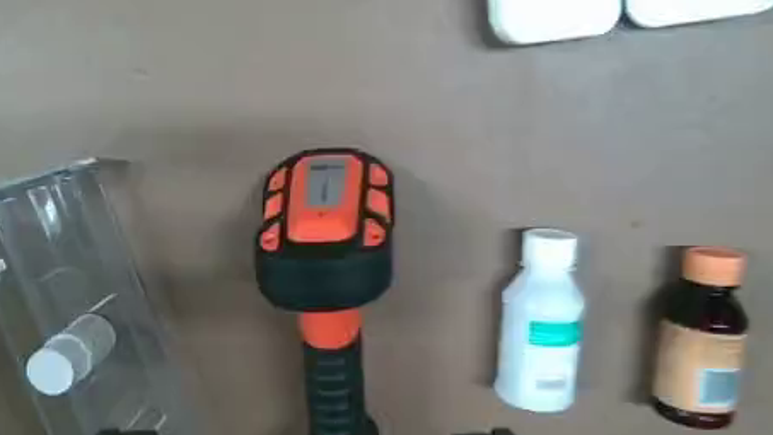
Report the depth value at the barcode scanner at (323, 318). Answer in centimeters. ~32.7 cm
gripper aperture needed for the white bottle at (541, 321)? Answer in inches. ~1.7 in
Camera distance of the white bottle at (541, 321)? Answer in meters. ~0.365 m
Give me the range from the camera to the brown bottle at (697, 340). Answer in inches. ~14.4 in
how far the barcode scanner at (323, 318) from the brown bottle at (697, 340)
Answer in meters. ~0.210 m
